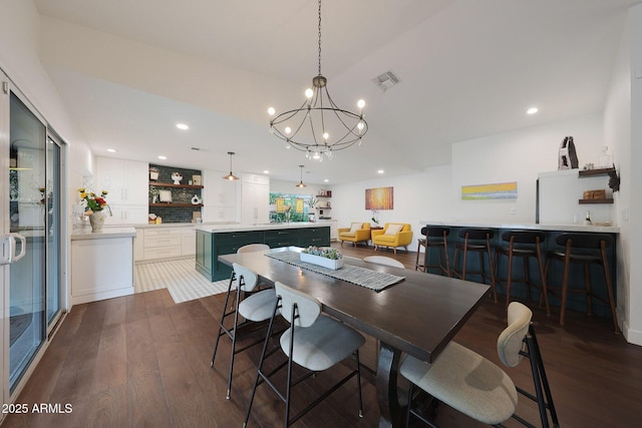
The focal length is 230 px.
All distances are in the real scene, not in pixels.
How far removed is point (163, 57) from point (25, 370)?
3067 mm

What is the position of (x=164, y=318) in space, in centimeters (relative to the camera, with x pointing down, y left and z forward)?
(118, 177, 257)

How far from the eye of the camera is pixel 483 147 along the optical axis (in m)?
4.45

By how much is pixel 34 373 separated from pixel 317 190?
8500mm

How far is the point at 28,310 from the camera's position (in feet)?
6.15

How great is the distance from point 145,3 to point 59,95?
155 cm

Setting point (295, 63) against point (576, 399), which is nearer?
point (576, 399)

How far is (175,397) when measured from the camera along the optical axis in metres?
1.49

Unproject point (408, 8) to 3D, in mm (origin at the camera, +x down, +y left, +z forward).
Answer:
(-2078, -887, 2307)

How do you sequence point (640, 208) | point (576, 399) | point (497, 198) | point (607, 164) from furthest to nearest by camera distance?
point (497, 198), point (607, 164), point (640, 208), point (576, 399)

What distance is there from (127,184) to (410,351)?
261 inches

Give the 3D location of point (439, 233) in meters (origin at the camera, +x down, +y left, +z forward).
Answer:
(0.29, -1.82, 3.50)

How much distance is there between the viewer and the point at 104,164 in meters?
5.02

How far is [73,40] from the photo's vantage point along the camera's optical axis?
219 cm

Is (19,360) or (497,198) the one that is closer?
(19,360)

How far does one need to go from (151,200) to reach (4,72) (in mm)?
5072

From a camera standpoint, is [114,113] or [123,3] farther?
[114,113]

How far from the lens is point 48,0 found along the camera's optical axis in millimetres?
1954

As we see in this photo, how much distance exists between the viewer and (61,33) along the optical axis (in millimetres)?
2143

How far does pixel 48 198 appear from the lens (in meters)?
2.30

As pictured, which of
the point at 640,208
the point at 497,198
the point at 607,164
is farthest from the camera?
the point at 497,198

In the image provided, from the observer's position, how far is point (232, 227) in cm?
417

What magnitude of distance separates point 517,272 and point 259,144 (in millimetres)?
4544
